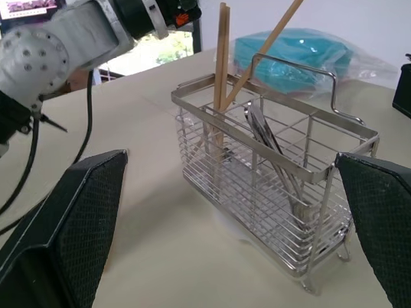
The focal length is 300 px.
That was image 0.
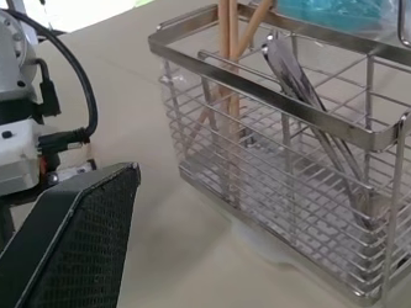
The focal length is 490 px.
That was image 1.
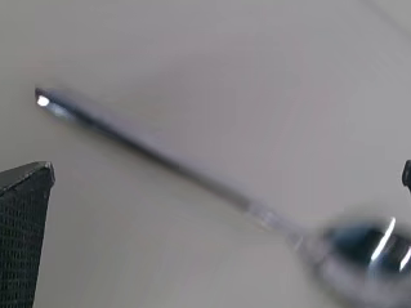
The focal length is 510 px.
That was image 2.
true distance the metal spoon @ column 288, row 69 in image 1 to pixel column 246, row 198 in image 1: 0.136 m.
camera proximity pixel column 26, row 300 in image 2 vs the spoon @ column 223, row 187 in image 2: Pixel column 26, row 300 in image 2.
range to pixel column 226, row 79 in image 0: 0.356 m.
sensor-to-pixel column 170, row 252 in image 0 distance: 0.328 m.
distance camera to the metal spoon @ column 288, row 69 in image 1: 0.259 m.
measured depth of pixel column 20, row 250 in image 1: 0.067 m.
